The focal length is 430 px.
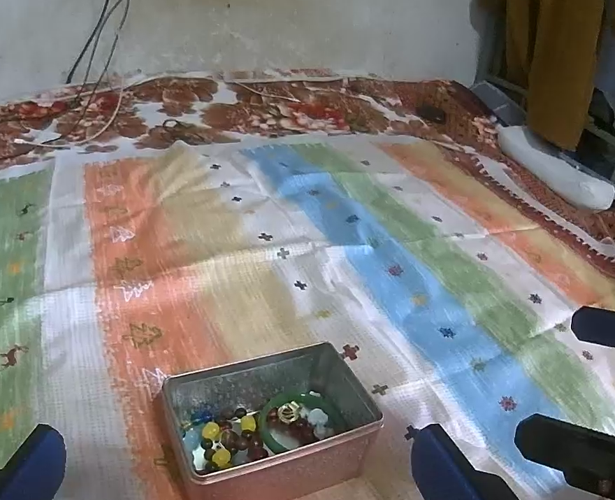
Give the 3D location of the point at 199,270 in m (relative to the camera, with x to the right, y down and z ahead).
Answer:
(-0.125, 0.023, 0.489)

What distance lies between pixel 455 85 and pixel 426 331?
1.106 meters

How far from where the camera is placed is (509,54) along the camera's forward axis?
4.036 ft

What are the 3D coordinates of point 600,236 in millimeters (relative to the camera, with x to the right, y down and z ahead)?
(684, -57, 829)

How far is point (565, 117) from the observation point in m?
1.019

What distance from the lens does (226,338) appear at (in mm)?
423

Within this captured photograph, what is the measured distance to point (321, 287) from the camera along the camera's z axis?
1.681ft

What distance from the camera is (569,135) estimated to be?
3.360 feet

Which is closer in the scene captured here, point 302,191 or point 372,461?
point 372,461

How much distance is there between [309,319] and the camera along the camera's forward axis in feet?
1.507

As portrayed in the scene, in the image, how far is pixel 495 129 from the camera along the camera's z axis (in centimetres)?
122.9

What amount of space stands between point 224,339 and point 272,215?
0.858 feet

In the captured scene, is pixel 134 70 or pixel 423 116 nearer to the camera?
pixel 134 70

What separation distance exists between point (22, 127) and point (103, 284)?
65.9cm

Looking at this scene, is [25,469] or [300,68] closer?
[25,469]

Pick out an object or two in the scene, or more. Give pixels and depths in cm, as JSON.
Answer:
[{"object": "open rectangular metal tin", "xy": [279, 479], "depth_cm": 25.6}, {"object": "striped cloth", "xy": [230, 240], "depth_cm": 56.3}]

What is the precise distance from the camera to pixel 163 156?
0.781 metres

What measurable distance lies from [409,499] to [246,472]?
141mm
